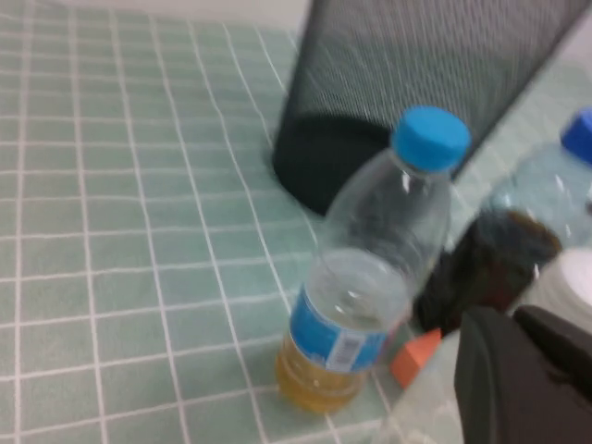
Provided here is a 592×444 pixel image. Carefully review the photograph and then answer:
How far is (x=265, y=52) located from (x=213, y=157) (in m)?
0.24

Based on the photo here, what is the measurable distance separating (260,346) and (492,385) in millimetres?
336

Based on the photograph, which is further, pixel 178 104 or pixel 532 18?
pixel 178 104

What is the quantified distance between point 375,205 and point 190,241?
23.0cm

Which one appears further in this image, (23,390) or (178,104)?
(178,104)

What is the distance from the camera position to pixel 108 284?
1.359 feet

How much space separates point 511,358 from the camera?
87 mm

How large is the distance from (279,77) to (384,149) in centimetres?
25.6

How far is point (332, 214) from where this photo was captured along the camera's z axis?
29.6 cm

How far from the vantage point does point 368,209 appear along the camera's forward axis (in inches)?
10.67

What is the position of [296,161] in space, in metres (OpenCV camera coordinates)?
(0.004, -0.064, 0.521)

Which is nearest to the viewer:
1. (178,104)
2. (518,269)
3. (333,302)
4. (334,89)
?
(333,302)

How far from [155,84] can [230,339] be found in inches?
12.96

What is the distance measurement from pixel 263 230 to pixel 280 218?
2.5 centimetres

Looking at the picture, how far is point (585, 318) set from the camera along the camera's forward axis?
0.21 metres

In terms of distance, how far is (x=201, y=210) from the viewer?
489 millimetres

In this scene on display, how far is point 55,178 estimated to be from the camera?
1.563 feet

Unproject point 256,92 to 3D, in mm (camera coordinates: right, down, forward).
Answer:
(-41, -159, 647)

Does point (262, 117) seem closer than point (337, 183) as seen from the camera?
No

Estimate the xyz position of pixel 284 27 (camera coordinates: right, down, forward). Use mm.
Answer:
(-11, -282, 781)

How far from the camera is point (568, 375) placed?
8.3 cm

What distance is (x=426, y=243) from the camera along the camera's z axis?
275mm

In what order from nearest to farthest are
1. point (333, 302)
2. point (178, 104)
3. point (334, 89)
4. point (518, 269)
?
point (333, 302) < point (518, 269) < point (334, 89) < point (178, 104)
